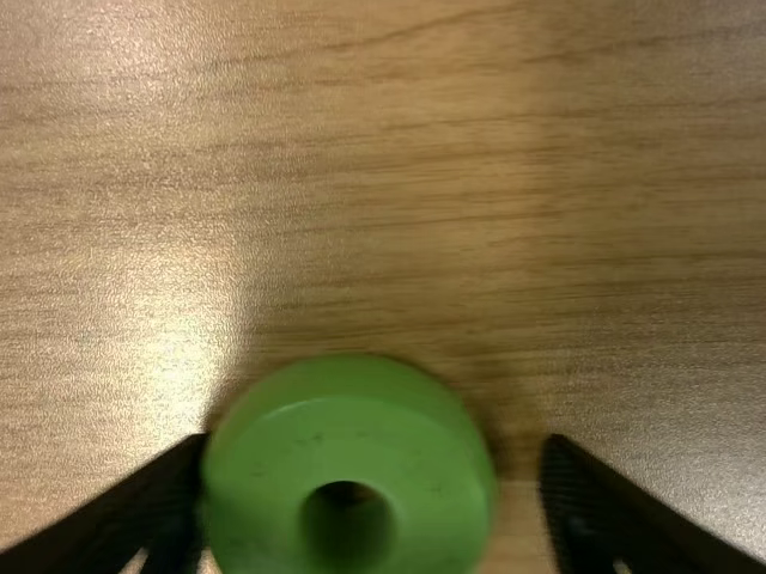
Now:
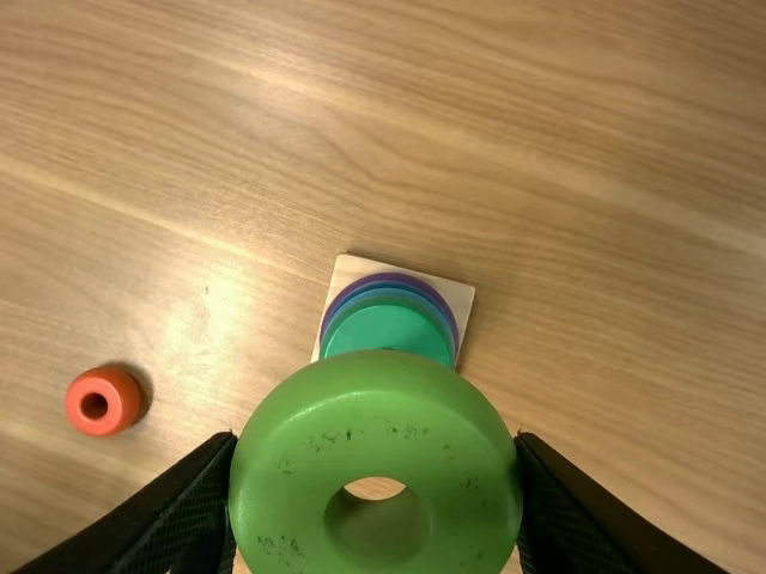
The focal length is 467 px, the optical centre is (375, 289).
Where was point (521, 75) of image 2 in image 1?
out of view
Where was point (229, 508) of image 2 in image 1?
on the gripper
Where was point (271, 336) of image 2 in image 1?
out of view
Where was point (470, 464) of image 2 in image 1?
moved
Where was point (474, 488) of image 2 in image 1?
moved
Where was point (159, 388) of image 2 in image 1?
out of view
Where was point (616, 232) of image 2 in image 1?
out of view
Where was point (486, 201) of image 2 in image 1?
out of view
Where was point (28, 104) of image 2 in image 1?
out of view
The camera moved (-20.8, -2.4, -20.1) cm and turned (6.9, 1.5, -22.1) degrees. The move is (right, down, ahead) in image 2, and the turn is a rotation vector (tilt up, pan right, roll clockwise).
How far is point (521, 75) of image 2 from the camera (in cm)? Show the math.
Match in image 1: out of view, so can't triangulate
Depth ≈ 28.1 cm
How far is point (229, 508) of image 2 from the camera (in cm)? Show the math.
Match in image 1: it moves with the camera, so can't triangulate
Depth ≈ 8.4 cm
